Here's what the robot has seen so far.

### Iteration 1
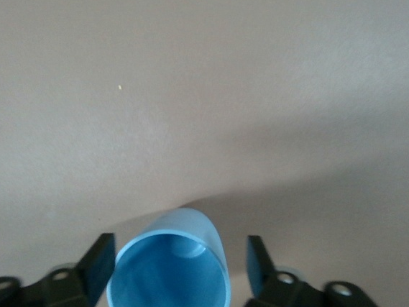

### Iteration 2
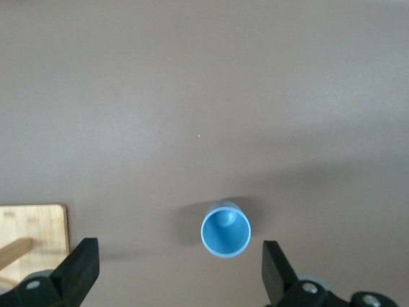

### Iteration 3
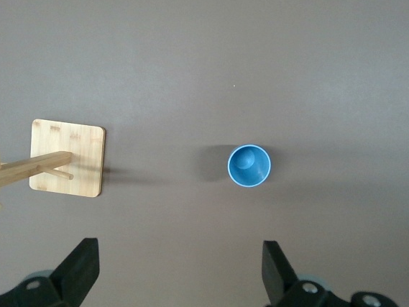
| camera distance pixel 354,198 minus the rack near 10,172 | 0.22 m |
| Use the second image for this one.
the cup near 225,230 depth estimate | 0.53 m |
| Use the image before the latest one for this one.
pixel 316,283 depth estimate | 0.11 m |
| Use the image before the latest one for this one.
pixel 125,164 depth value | 0.54 m |
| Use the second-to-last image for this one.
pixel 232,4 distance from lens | 0.52 m |
